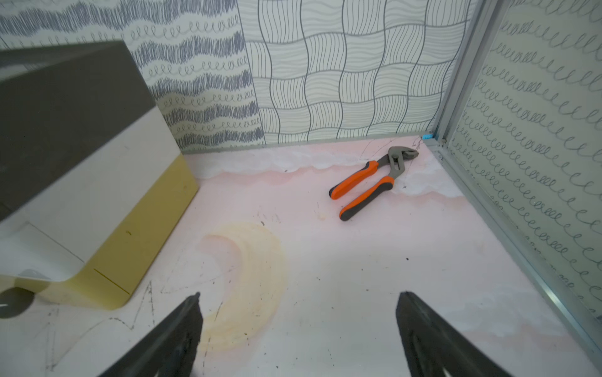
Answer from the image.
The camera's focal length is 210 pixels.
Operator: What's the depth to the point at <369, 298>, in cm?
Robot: 23.3 centimetres, roughly.
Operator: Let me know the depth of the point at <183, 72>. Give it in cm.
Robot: Somewhere near 39.5 centimetres.
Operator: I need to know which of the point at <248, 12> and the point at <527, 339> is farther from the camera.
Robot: Probably the point at <248, 12>.
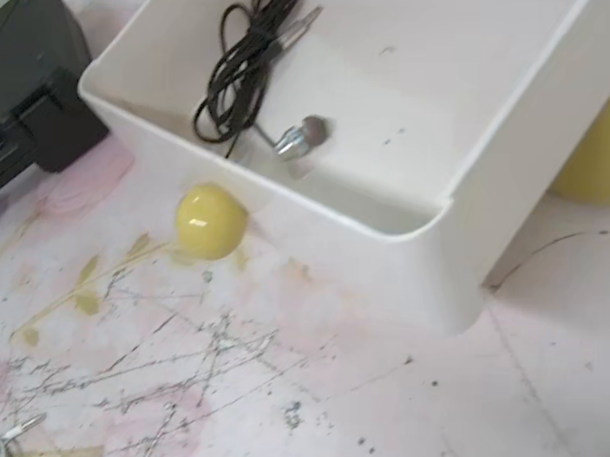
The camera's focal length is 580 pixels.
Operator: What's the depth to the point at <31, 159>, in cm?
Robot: 47.1 centimetres, roughly.
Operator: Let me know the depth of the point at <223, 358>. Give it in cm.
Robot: Somewhere near 32.3 centimetres.
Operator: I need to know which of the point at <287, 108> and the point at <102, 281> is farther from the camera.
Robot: Probably the point at <102, 281>.
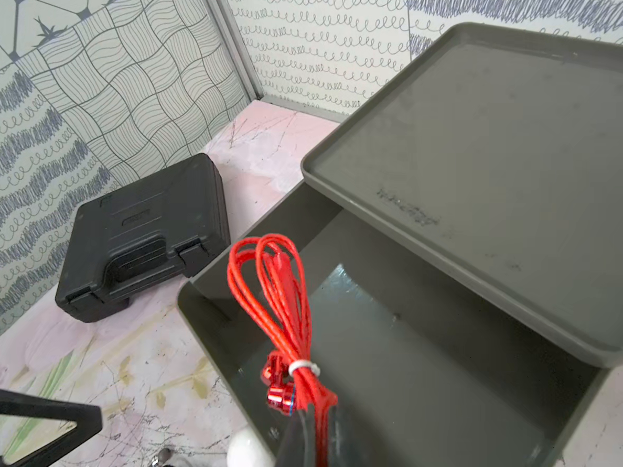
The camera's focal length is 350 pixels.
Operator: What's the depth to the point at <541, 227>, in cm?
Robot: 18.0 centimetres, roughly.
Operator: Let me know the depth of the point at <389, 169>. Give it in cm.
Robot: Somewhere near 23.4 centimetres.
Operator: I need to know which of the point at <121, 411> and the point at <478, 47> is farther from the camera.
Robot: Probably the point at <121, 411>.
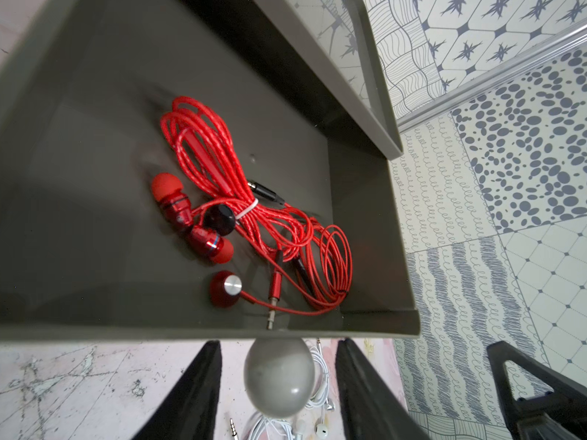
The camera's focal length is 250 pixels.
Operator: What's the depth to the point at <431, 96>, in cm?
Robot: 66.3 centimetres, roughly.
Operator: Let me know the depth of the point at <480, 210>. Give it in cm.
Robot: Somewhere near 61.1 centimetres.
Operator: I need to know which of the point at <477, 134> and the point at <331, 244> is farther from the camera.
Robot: Probably the point at <477, 134>.
